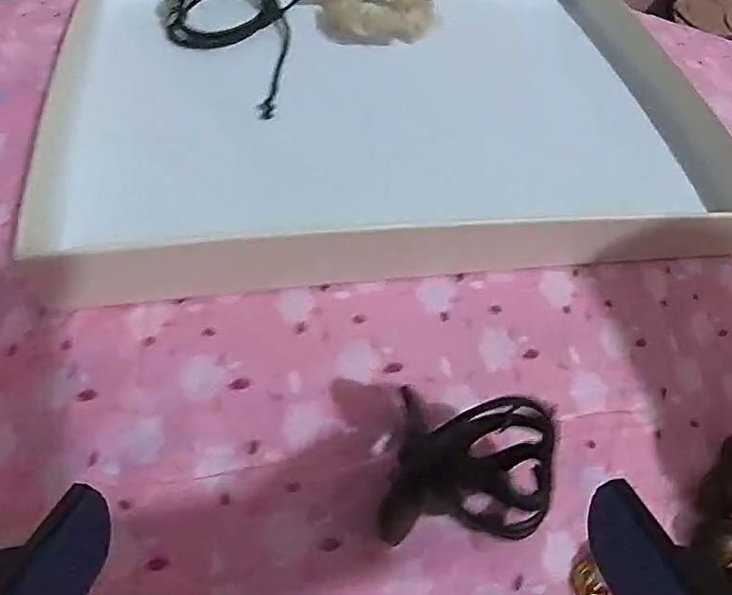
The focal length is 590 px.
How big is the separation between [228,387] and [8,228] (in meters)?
0.118

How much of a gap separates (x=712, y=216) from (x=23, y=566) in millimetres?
260

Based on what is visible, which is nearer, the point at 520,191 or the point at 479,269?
the point at 479,269

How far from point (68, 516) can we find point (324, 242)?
0.120 meters

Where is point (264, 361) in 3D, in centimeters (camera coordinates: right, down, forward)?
(-3.3, 2.1, 19.0)

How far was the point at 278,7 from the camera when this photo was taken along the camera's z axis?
30.0 centimetres

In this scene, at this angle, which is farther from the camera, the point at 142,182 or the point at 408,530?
the point at 142,182

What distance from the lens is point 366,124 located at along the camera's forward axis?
10.24 inches

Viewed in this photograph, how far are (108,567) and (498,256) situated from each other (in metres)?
0.170

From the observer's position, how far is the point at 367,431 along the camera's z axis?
0.182 m

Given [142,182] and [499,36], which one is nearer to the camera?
[142,182]

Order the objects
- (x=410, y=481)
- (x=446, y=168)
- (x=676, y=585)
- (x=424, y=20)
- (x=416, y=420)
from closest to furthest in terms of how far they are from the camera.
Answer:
(x=676, y=585) < (x=410, y=481) < (x=416, y=420) < (x=446, y=168) < (x=424, y=20)

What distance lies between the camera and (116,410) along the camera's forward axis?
17.3 centimetres

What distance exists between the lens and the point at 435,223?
19.1 cm

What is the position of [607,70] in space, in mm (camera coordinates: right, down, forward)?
(151, -142, 326)

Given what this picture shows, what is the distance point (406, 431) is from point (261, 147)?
0.135 metres

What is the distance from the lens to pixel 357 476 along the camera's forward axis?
0.568 feet

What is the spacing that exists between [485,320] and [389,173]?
77mm

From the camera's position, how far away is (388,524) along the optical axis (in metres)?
0.153

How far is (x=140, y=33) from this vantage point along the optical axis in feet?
0.929

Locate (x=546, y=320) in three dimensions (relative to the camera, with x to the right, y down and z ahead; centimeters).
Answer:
(6.8, 0.8, 21.6)

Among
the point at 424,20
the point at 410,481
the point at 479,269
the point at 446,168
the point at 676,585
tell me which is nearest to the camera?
the point at 676,585

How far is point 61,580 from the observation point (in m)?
0.079
